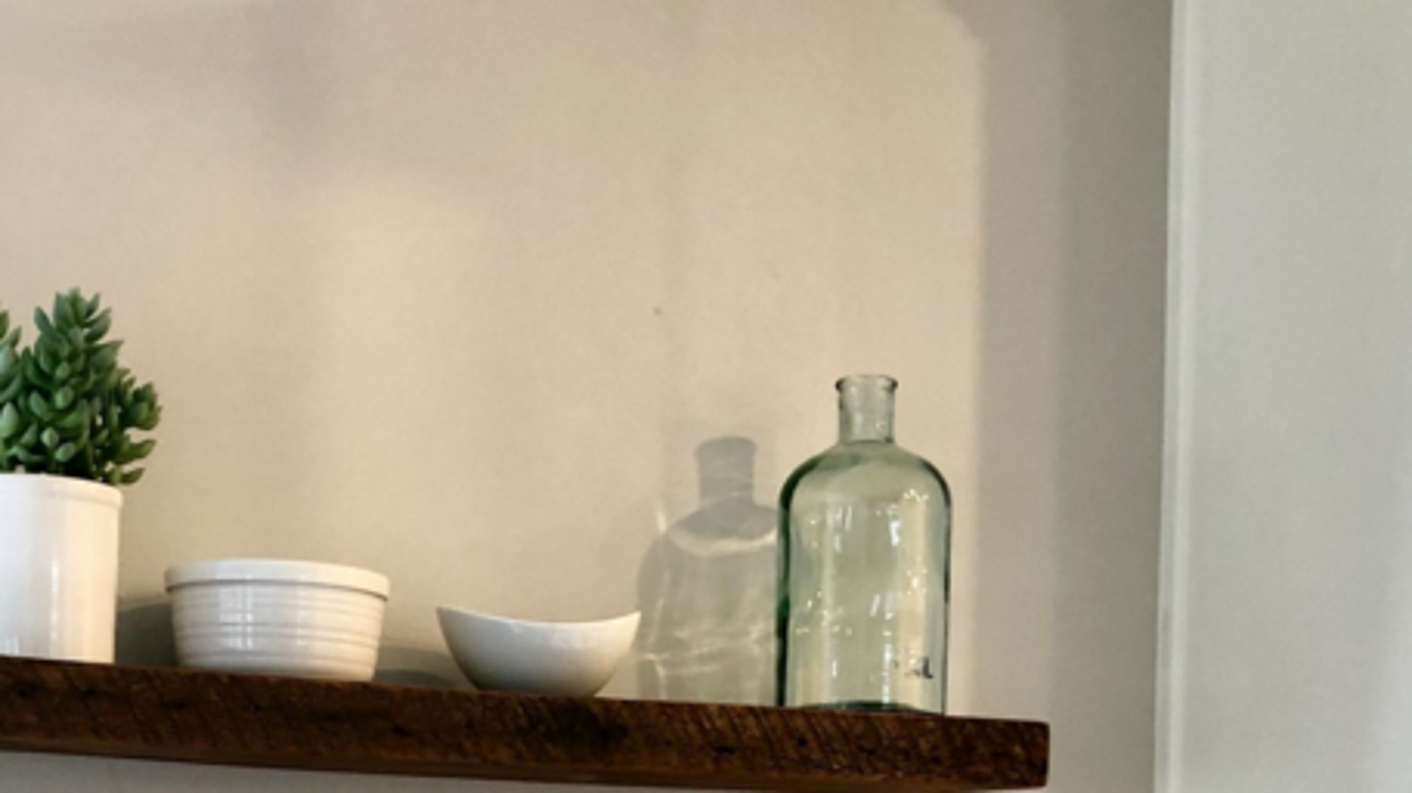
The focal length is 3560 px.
true-size winner the small white serving bowl located at (277, 617) vs the clear glass bottle located at (865, 568)	The clear glass bottle
camera-to-clear glass bottle located at (865, 568) distance	2.43 m
range the clear glass bottle located at (865, 568) to the white ceramic planter pot located at (41, 568)	0.61 m
